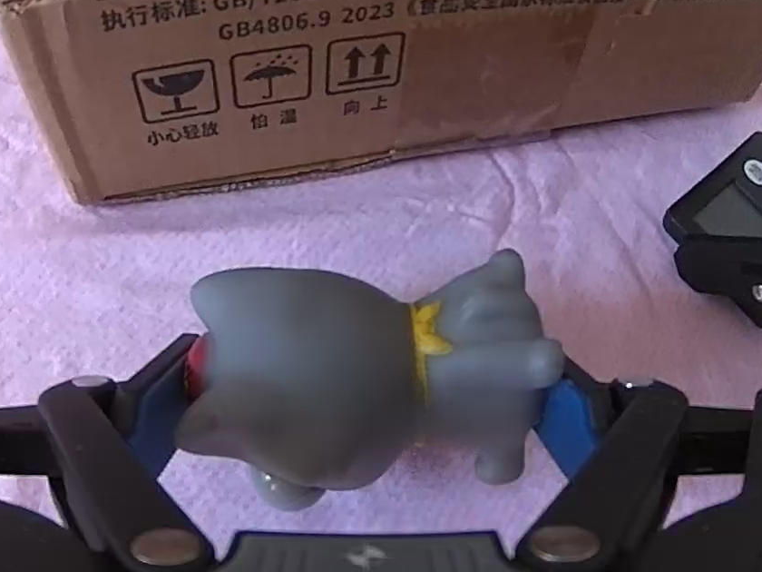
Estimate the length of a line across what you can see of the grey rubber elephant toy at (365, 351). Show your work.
True size ≈ 3.9 cm
Edge pixels: (361, 280), (374, 481)
Size in the image = √((374 - 361)² + (481 - 280)²) = 201 px
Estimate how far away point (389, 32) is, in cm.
16.4
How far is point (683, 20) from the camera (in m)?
0.19
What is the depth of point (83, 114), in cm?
15.8
